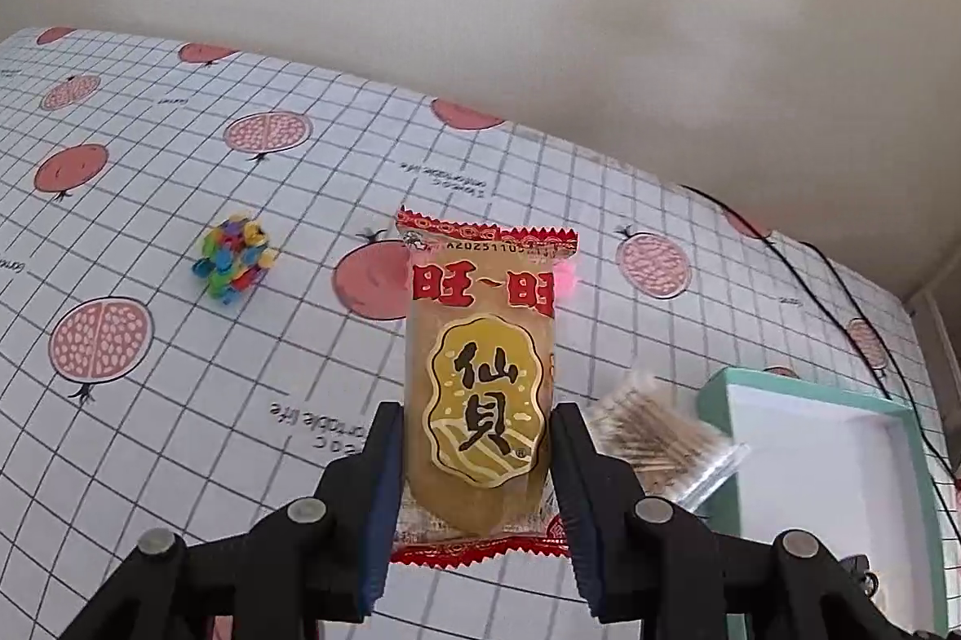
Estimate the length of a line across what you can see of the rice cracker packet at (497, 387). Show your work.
Actual size ~ 3.5 cm
Opposite edges: (405, 387), (551, 387)
Size in the image = 551 - 405 = 146 px
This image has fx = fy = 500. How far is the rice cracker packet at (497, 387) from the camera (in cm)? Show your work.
Depth = focal length * actual size / size in the image = 500 * 3.5 / 146 = 12.0 cm
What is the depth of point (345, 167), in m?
0.363
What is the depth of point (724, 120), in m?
0.460
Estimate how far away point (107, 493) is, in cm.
18.3
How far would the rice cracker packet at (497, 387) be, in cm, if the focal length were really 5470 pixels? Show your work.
Depth = focal length * actual size / size in the image = 5470 * 3.5 / 146 = 131.1 cm
